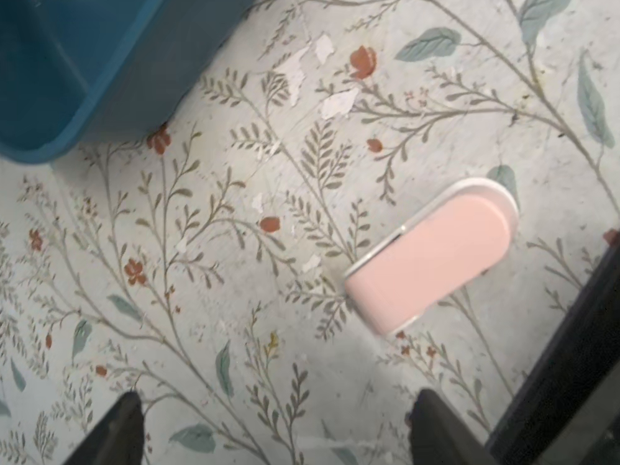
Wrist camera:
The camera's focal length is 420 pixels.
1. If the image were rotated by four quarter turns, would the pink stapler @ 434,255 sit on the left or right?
right
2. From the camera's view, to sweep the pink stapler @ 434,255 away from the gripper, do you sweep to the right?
yes
